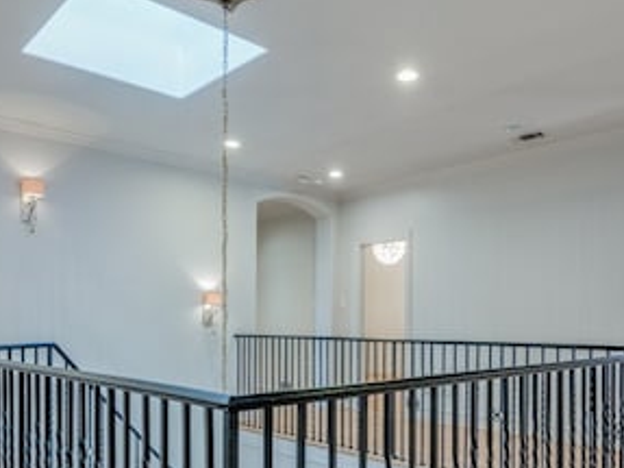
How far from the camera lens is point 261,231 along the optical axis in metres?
10.1

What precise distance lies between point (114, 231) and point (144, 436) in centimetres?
451

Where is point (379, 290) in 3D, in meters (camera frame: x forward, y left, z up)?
(10.11, -1.17, -1.03)

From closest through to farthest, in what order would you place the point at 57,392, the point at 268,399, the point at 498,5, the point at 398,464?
1. the point at 268,399
2. the point at 57,392
3. the point at 498,5
4. the point at 398,464

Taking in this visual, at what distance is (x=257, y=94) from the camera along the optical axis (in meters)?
4.61

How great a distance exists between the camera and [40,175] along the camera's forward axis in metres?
5.44

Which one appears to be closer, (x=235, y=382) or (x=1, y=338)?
(x=1, y=338)

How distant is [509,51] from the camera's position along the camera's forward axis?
12.5 ft

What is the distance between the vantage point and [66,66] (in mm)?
4190

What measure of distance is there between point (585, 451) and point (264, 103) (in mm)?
3368

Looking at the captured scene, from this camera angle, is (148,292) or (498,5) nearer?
(498,5)

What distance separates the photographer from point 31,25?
3.61 meters

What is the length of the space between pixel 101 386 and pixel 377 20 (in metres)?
2.54

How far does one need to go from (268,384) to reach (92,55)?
365 centimetres

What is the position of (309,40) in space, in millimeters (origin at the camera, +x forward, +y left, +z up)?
(3718, 4, 1077)

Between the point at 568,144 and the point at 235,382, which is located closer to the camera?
the point at 568,144

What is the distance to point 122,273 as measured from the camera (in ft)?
19.1

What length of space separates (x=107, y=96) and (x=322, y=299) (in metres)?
3.80

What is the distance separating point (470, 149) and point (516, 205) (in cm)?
71

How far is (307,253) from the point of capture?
363 inches

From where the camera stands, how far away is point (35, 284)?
524 cm

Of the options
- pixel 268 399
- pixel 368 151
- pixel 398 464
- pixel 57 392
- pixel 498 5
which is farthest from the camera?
pixel 368 151

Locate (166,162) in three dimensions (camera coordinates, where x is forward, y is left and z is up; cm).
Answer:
(630, 146, 66)
